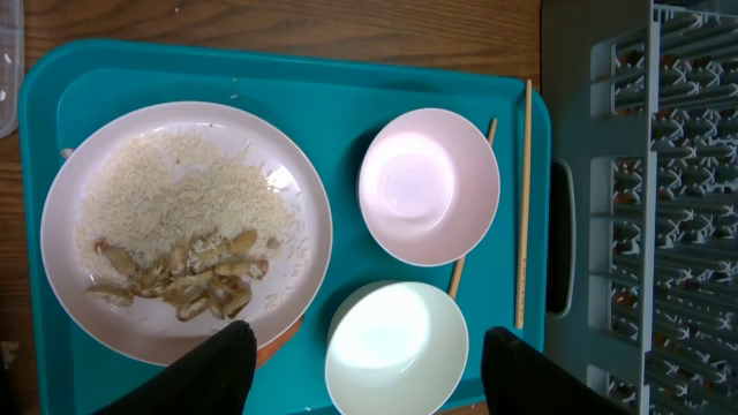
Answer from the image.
How far across, left or right, is the white plate located at <140, 329> from the jaws in inches?
That's 6.4 inches to the left.
How far in the gripper's pointing direction does the white plate located at <140, 329> lie beyond the fingertips in inches?
Around 5.1 inches to go.
Sideways, where's the rice compared to the fingertips in inches?
5.4 inches to the left, roughly.
if the hand moves 2.9 inches straight ahead, does it still fall short of the rice
(Y/N)
Y
